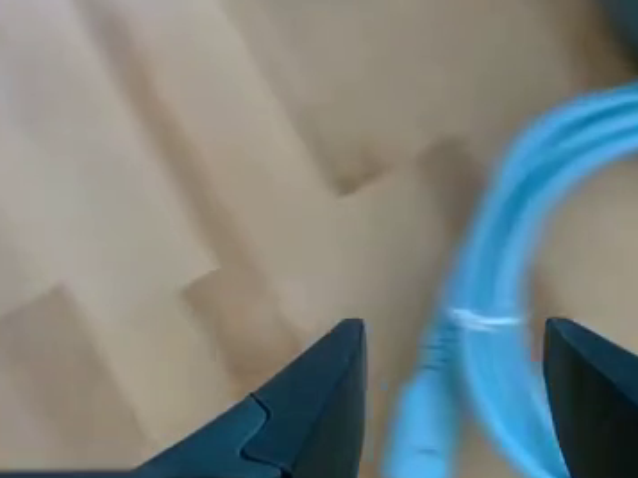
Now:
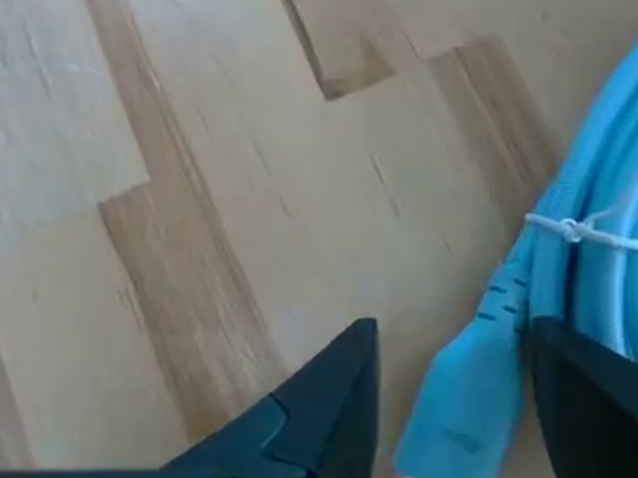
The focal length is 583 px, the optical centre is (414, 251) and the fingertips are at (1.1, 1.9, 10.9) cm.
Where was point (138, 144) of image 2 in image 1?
[209, 241]
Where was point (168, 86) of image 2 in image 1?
[223, 194]
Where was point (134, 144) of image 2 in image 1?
[206, 241]
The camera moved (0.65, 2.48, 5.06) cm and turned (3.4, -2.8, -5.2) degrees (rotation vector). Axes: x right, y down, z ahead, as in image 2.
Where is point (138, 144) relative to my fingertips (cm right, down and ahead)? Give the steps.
In image 1: (209, 241)
Lens distortion: small
With the camera's turn undone = (209, 241) rotated by (-3.4, 2.8, 5.2) degrees = (241, 258)
Disparity in y = 258 - 144 = 114 px
Pixels from centre = 258 - 251 = 7 px
Depth = (focal length × move down - pixels from centre × move ahead) / disparity = (583 × 2.48 - 7 × 5.06) / 114 = (1445.84 - 35.42) / 114 = 1410.42 / 114 = 12.4 cm
Right of the camera = (x - centre x) × depth / focal length = (138 - 414) × 12.4 / 583 = -5.9 cm
Down from the camera = (y - centre y) × depth / focal length = (144 - 251) × 12.4 / 583 = -2.3 cm
Offset = (right, down, depth) - fingertips = (-5.9, -2.3, 12.4) - (1.1, 1.9, 10.9) = (-7.0, -4.2, 1.5) cm
Between the fingers? no
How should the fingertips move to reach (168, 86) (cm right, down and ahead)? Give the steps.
In image 1: (223, 194)
Lens distortion: small
With the camera's turn undone = (223, 194) rotated by (-3.4, 2.8, 5.2) degrees = (259, 214)
Disparity in y = 214 - 86 = 128 px
Pixels from centre = 214 - 251 = -37 px
Depth = (focal length × move down - pixels from centre × move ahead) / disparity = (583 × 2.48 - (-37) × 5.06) / 128 = (1445.84 - (-187.22)) / 128 = 1633.06 / 128 = 12.8 cm
Right of the camera = (x - centre x) × depth / focal length = (168 - 414) × 12.8 / 583 = -5.4 cm
Down from the camera = (y - centre y) × depth / focal length = (86 - 251) × 12.8 / 583 = -3.6 cm
Offset = (right, down, depth) - fingertips = (-5.4, -3.6, 12.8) - (1.1, 1.9, 10.9) = (-6.5, -5.5, 1.9) cm
Between the fingers? no
